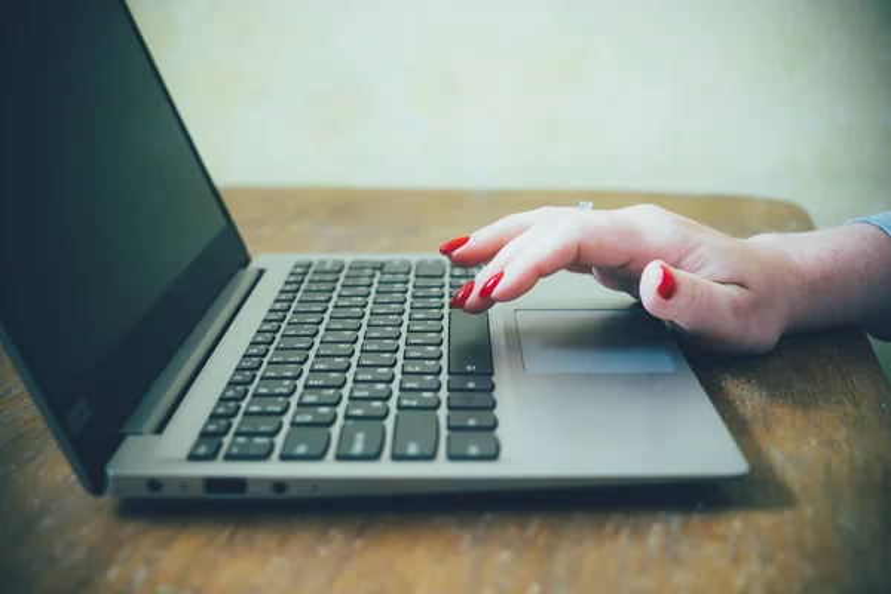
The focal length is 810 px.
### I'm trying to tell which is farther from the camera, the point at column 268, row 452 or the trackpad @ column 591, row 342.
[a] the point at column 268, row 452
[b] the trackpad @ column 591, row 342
b

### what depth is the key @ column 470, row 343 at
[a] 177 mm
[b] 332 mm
b

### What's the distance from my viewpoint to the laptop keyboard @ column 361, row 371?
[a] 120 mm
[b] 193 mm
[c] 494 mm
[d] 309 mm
d

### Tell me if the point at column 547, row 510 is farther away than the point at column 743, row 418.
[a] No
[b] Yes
a

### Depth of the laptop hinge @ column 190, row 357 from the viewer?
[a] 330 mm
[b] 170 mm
a

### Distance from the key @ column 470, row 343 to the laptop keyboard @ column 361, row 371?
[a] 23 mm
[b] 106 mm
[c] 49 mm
c

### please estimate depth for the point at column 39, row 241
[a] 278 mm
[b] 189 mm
a

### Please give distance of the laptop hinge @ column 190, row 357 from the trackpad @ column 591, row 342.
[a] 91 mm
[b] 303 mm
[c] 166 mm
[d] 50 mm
c

